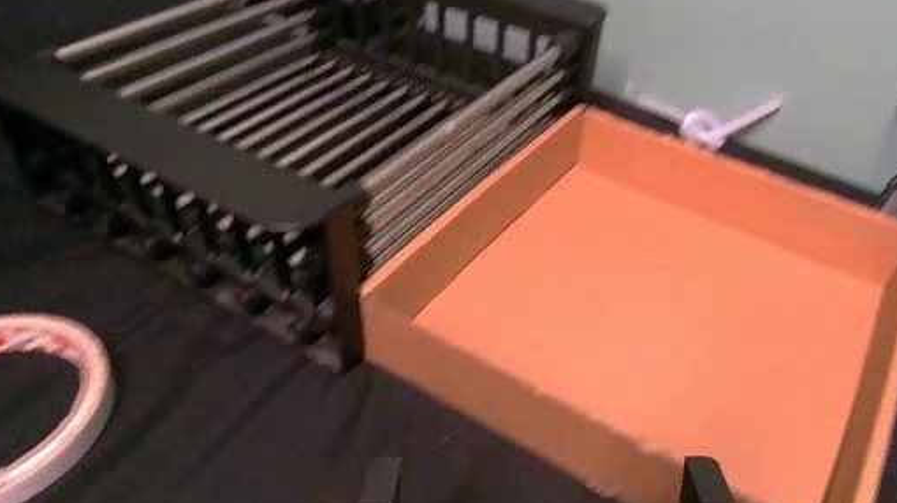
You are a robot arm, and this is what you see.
The width of the brown box is 20.2 centimetres.
